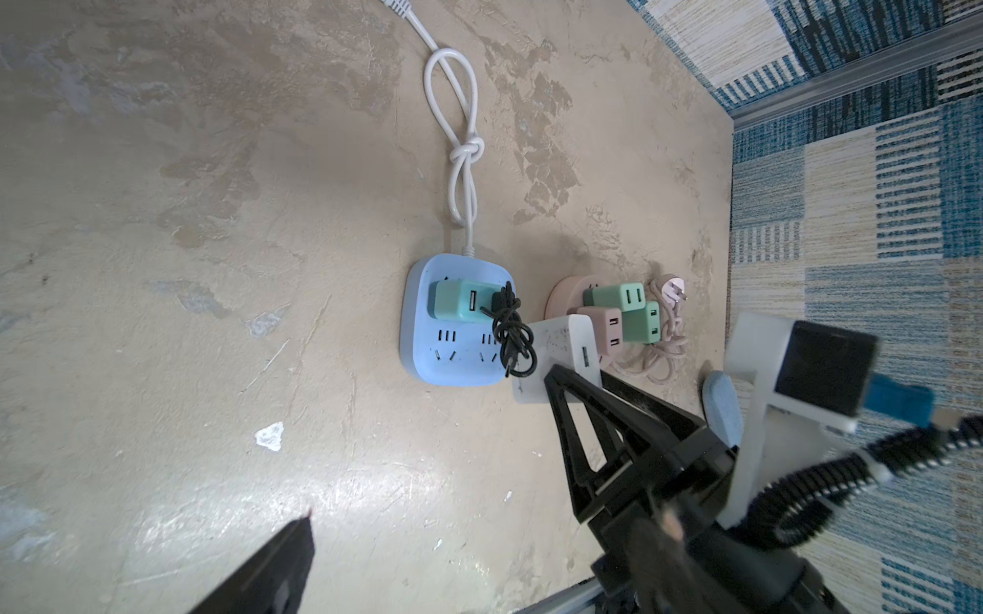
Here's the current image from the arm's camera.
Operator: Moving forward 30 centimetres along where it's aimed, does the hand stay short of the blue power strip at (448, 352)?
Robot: No
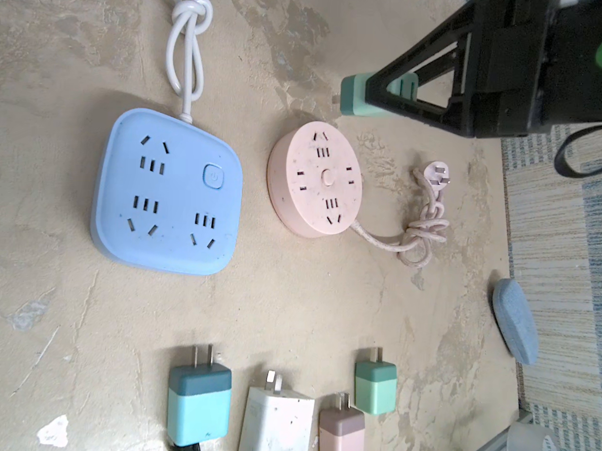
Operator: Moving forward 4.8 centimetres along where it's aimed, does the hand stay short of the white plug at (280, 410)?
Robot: Yes
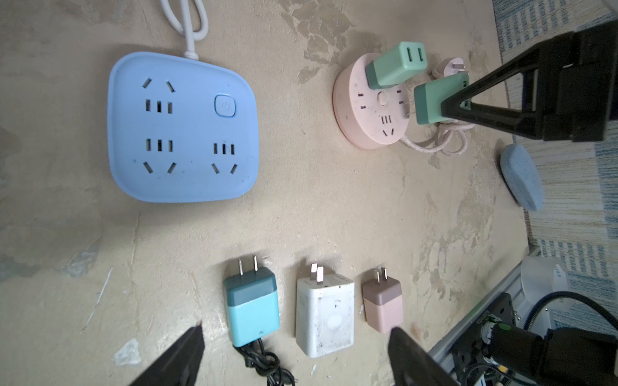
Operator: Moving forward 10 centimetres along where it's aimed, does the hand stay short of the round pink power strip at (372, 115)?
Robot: Yes
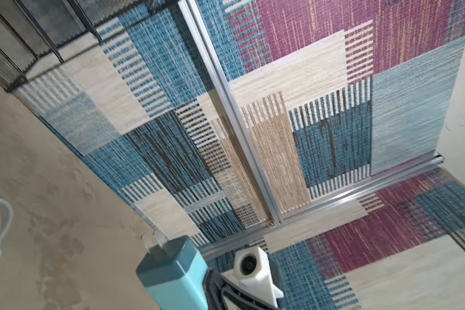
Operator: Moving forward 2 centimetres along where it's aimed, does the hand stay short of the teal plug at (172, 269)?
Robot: Yes
